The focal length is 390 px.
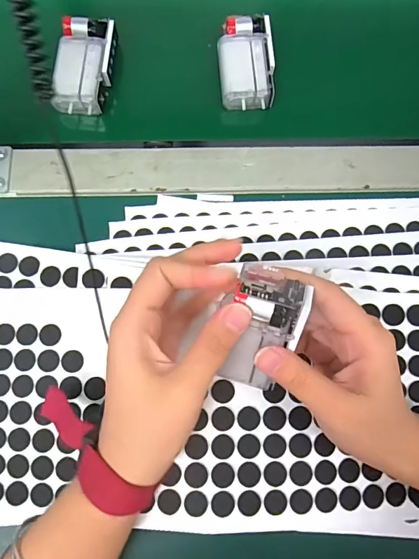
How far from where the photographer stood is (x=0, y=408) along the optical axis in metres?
0.26

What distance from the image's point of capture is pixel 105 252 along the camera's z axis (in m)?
0.29

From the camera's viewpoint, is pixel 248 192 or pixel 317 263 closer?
pixel 317 263

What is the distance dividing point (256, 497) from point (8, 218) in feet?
0.87

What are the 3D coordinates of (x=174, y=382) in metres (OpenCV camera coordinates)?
(-0.016, 0.048, 0.183)

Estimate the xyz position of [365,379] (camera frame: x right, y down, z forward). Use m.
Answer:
(0.078, 0.050, 0.197)

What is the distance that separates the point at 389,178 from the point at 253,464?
0.806 ft

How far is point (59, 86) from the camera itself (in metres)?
0.30

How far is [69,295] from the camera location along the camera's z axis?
271mm

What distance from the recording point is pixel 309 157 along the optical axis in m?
0.32

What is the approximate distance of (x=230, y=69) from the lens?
1.046 feet

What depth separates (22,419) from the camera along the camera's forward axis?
259mm

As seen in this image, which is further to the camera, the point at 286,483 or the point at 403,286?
the point at 403,286

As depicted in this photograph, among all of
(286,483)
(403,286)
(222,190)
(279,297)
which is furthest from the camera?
(222,190)

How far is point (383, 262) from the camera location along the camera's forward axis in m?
0.29

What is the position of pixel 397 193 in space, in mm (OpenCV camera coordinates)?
(153, -70, 319)

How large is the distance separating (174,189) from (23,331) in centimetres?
15.3

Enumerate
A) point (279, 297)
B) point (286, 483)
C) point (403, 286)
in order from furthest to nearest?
point (403, 286) > point (286, 483) > point (279, 297)

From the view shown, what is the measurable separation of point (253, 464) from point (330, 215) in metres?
0.19

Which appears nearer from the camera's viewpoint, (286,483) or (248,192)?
(286,483)

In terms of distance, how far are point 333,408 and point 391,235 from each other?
0.16 metres

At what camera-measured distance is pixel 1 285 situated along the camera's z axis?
28.1 centimetres
